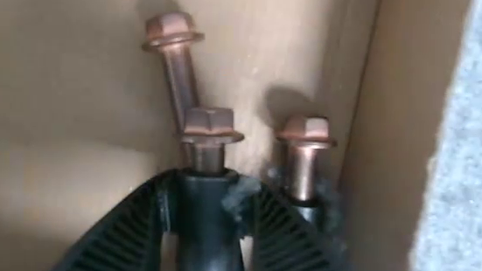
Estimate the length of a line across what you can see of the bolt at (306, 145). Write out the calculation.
True size ≈ 2.3 cm
Opposite edges: (301, 115), (313, 184)
Size in pixels = √((313 - 301)² + (184 - 115)²) = 70 px
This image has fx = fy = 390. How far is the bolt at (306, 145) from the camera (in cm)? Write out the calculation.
Depth = focal length · true size / size in pixels = 390 · 2.3 / 70 = 12.8 cm
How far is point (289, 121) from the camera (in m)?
0.132
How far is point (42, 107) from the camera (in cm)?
13.1
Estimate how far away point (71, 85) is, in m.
0.130
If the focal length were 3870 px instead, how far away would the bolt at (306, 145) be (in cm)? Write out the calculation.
Depth = focal length · true size / size in pixels = 3870 · 2.3 / 70 = 127.2 cm
